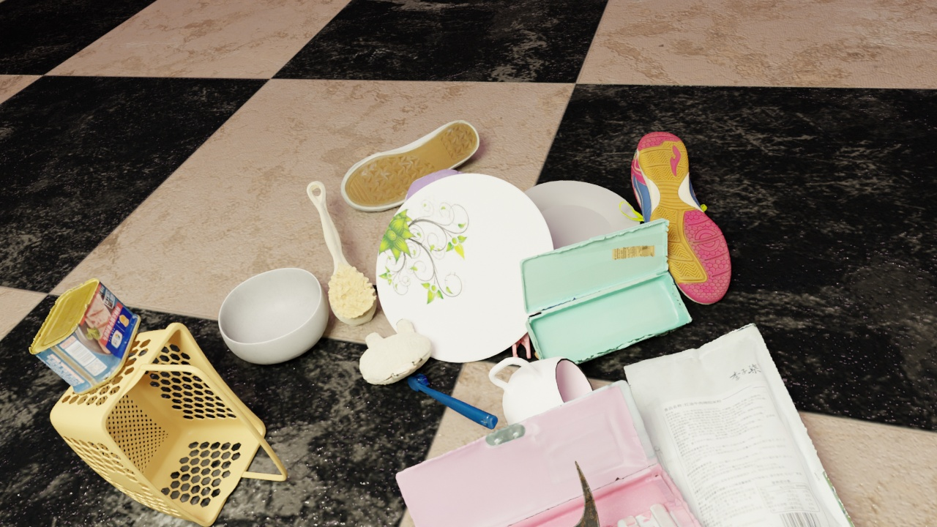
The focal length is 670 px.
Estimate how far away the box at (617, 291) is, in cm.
75.0
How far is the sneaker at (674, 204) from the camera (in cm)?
86.0
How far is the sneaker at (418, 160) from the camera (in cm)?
106.4
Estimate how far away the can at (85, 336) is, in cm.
62.7
